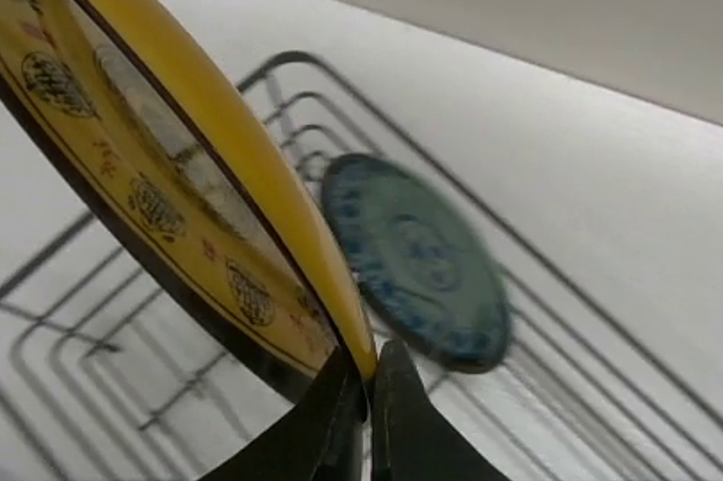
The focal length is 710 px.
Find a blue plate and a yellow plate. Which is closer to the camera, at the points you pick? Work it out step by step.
Blue plate: pixel (424, 269), depth ≈ 41.7 cm
Yellow plate: pixel (93, 65), depth ≈ 16.6 cm
Comparison: 16.6 < 41.7
Closer to the camera: yellow plate
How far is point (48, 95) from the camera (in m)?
0.185
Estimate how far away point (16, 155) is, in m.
0.507
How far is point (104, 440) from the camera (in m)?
0.450
